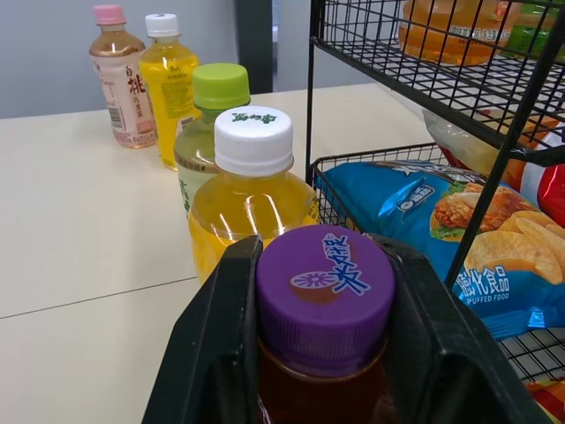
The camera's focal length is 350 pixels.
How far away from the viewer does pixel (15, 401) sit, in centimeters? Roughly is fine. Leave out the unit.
20
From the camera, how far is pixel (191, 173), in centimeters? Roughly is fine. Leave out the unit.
19
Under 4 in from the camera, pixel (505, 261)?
no
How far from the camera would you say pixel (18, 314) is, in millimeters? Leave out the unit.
244
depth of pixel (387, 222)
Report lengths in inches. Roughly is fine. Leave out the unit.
8
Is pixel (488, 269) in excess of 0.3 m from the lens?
no
